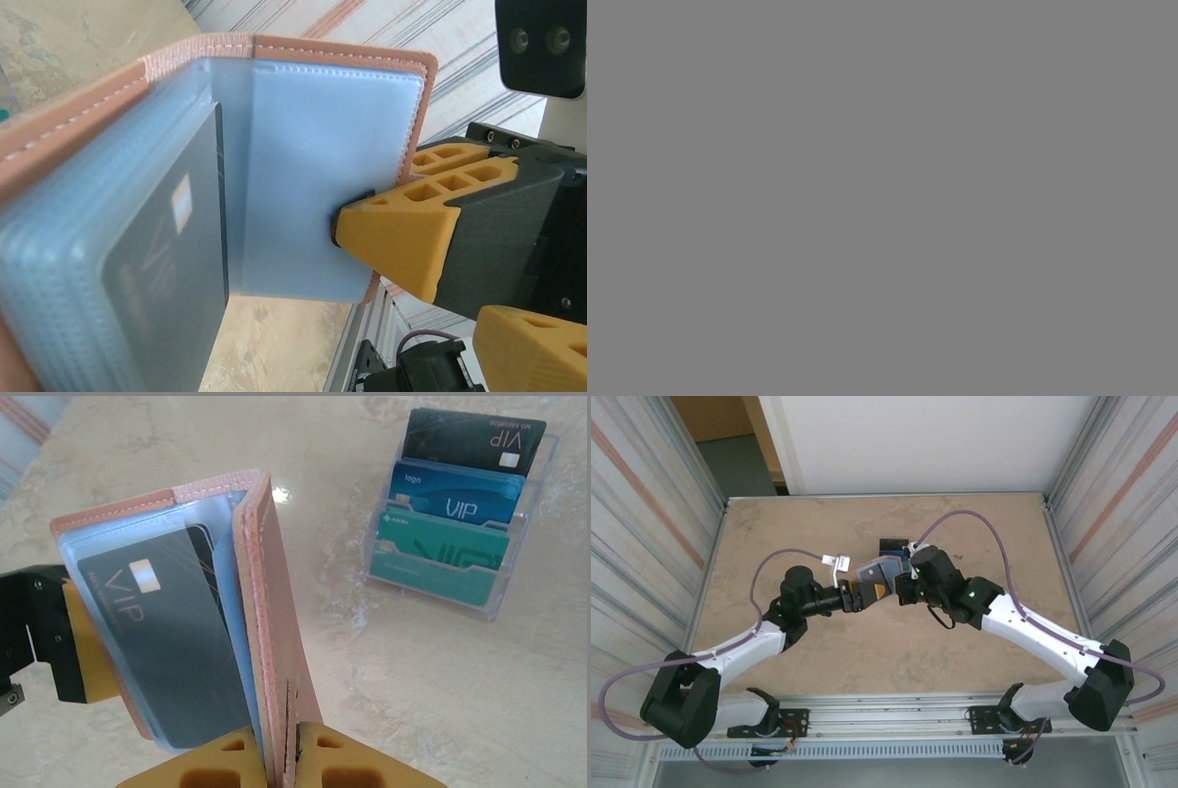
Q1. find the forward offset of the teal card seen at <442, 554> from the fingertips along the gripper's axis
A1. 8.1 inches

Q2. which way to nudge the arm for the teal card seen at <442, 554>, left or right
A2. Right

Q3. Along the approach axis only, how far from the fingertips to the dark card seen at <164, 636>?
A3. 1.8 inches

